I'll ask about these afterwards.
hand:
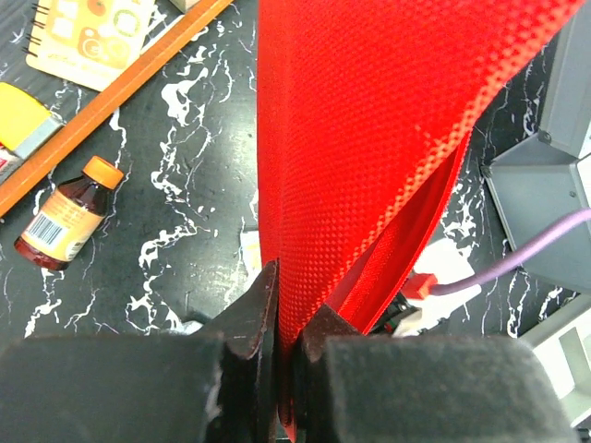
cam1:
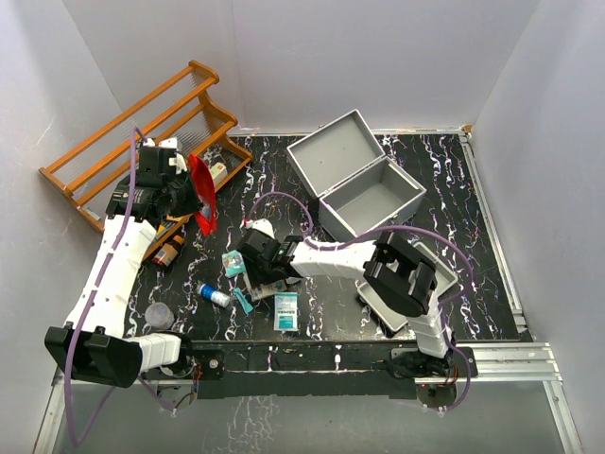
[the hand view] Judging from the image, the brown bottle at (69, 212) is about 9.9 cm long.
